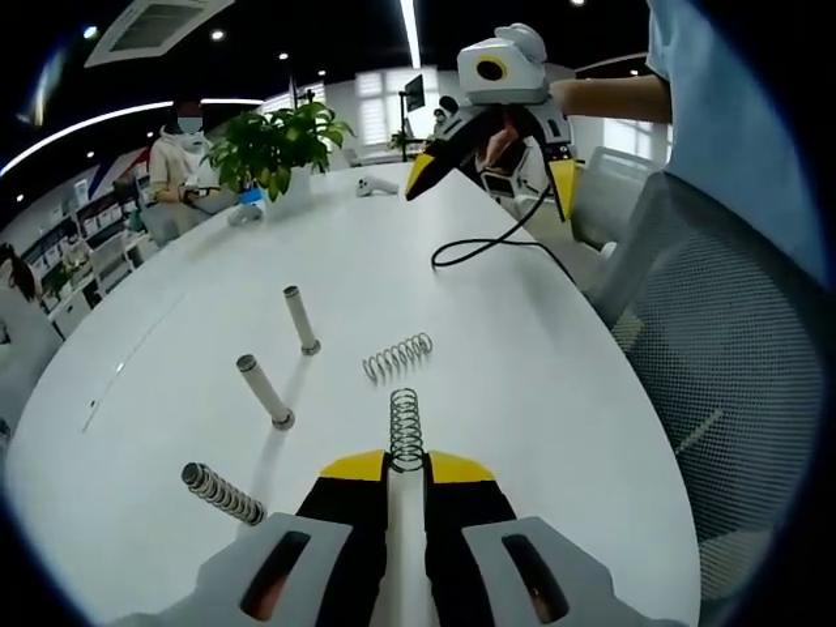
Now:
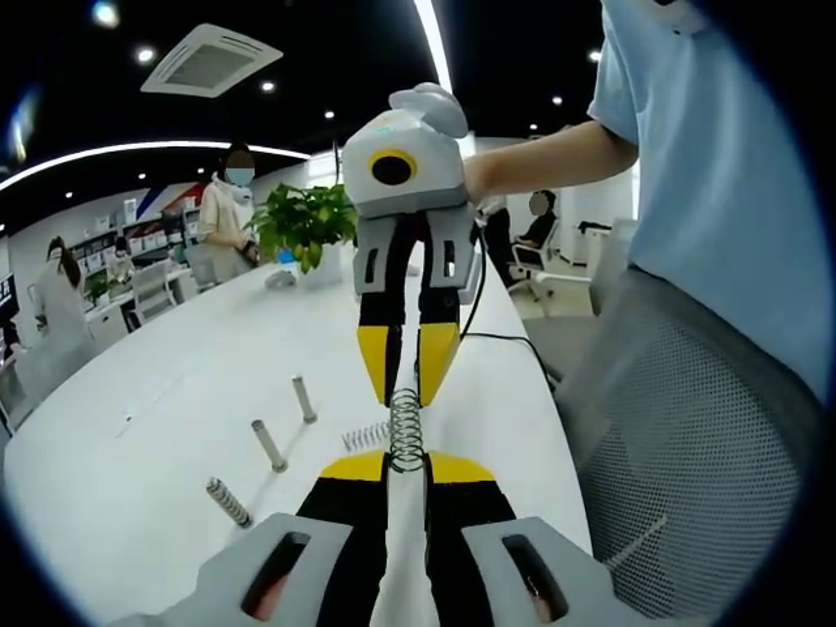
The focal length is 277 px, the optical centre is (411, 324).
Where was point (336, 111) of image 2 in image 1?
[291, 52]
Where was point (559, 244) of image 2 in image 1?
[527, 175]
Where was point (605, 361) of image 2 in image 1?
[644, 261]
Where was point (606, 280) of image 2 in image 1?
[590, 204]
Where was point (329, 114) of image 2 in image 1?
[283, 55]
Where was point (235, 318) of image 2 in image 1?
[200, 260]
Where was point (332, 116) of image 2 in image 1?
[286, 58]
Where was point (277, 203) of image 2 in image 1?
[237, 130]
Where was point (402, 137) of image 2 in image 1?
moved
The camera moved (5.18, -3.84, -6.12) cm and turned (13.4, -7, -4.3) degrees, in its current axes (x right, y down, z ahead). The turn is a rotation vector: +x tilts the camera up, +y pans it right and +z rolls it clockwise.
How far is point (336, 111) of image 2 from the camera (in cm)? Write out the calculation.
Same point in image 1: (291, 52)
Lens distortion: too large to triangulate
Depth by eye ≈ 352.0 cm
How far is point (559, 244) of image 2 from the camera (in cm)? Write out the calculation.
Same point in image 1: (527, 175)
Lens distortion: too large to triangulate
Depth by eye ≈ 422.6 cm
